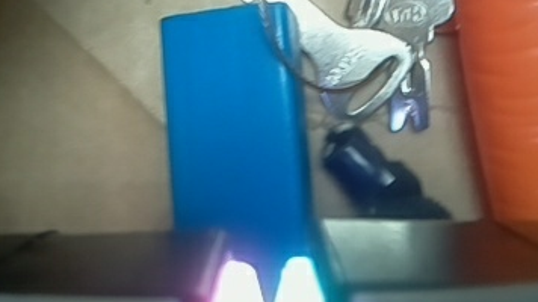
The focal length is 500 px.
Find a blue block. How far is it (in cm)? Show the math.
Position in the image: (234, 100)
Opposite edges: (170, 143), (305, 133)
Span in the image = √((305 − 170)² + (143 − 133)²) = 135 px
Physical span ≈ 3.2 cm
Depth = focal length × physical span ÷ span in the image = 500 × 3.2 ÷ 135 = 11.9 cm
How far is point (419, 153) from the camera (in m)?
0.122
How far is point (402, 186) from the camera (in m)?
0.121
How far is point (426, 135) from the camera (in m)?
0.122
